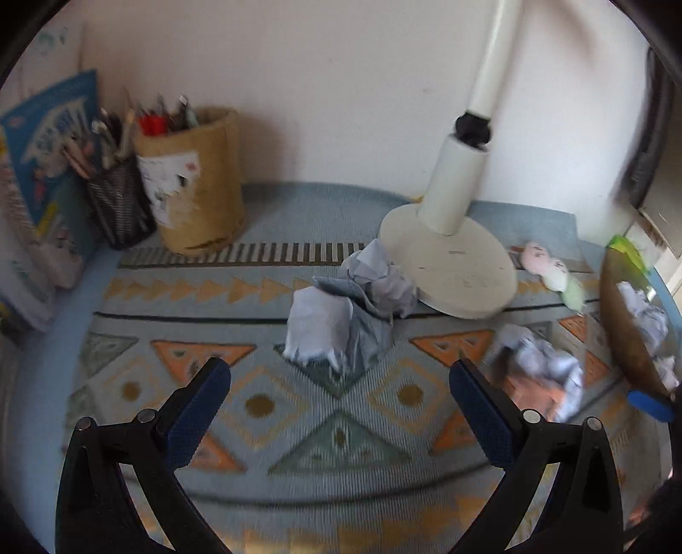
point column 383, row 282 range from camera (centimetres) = 17
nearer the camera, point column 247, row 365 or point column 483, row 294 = point column 247, row 365
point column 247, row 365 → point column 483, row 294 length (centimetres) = 20
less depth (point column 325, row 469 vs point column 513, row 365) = point column 325, row 469
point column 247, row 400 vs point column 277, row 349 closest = point column 247, row 400
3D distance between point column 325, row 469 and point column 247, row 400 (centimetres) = 6
